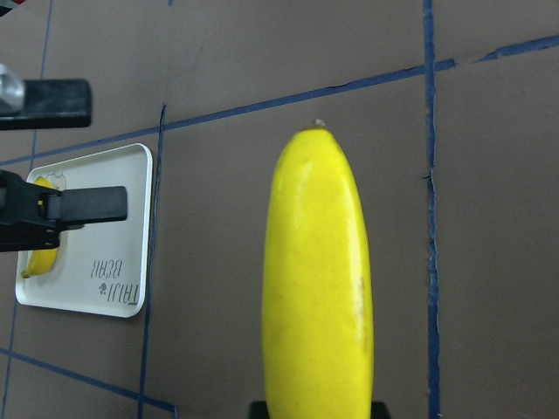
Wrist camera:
Which has the larger distance to the camera, point x=465, y=41 or point x=307, y=78?
[A] point x=465, y=41 [B] point x=307, y=78
Answer:
[B] point x=307, y=78
Which has the larger distance to the camera, point x=6, y=120 or point x=2, y=394?
[A] point x=6, y=120 [B] point x=2, y=394
Answer:
[B] point x=2, y=394
How far does the camera sit from point x=244, y=294?
[A] 59.0 inches [B] 11.3 inches [C] 19.6 inches [D] 34.0 inches
Answer:
[C] 19.6 inches
What's the z-distance of point x=233, y=119 from the camera?
[A] 21.4 inches [B] 36.0 inches
Answer:
[A] 21.4 inches
